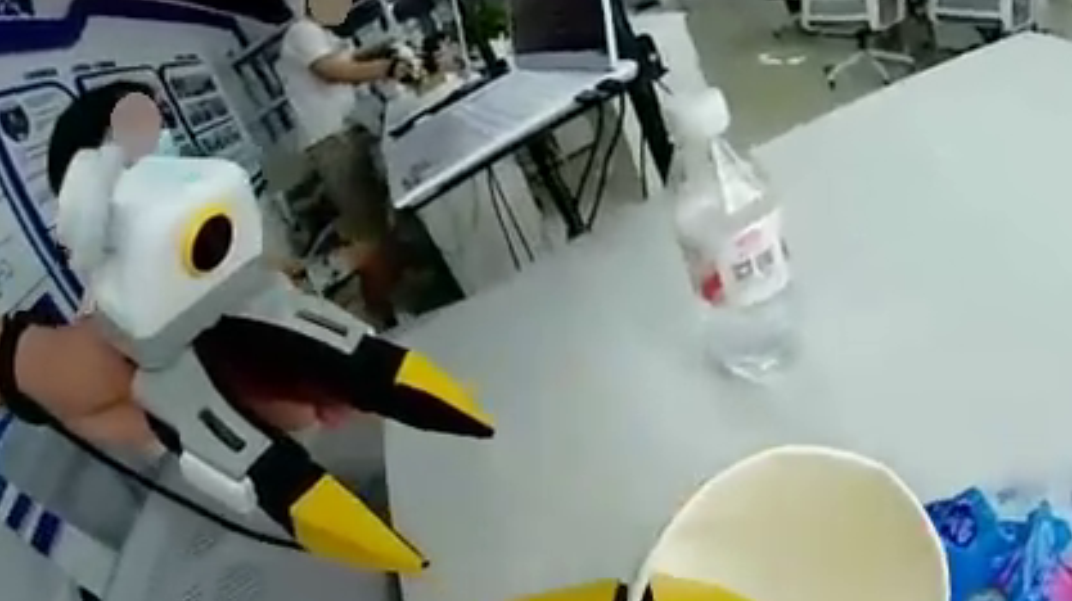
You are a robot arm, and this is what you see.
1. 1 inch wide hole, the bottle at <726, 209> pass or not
no
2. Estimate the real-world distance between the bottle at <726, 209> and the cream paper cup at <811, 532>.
18.2 centimeters
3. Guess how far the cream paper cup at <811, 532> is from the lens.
11.0 centimeters
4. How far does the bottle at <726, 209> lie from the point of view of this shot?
25.8 centimeters
